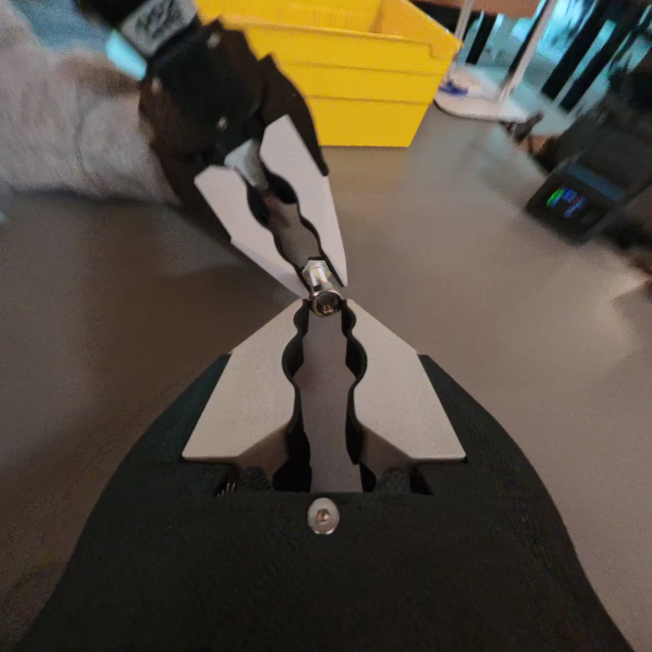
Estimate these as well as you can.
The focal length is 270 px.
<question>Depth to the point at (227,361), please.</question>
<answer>~9.3 cm</answer>
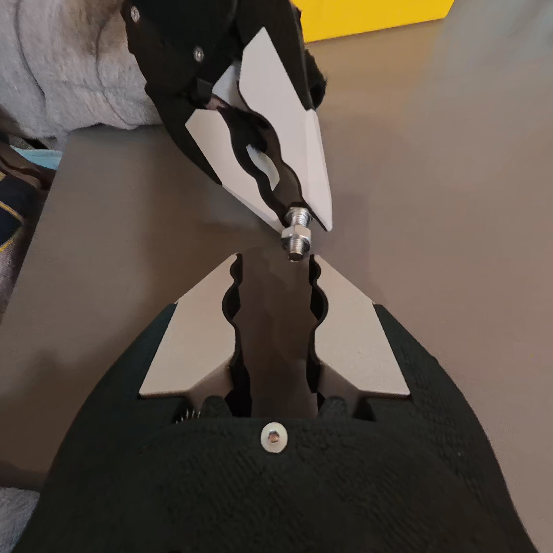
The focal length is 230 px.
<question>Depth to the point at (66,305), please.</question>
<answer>~16.6 cm</answer>
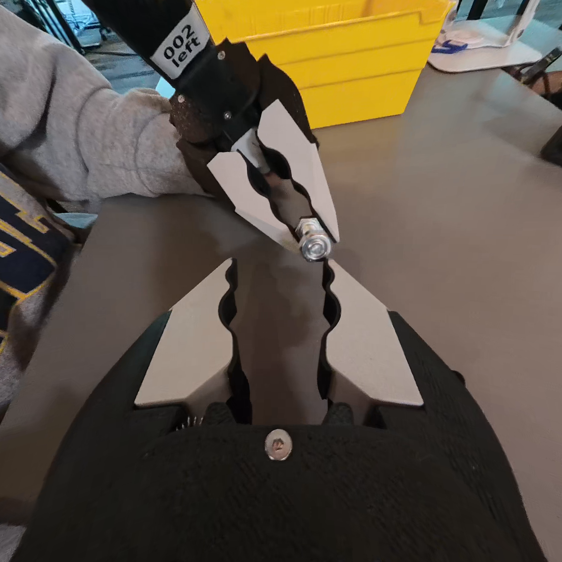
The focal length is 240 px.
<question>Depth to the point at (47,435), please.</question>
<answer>~15.4 cm</answer>
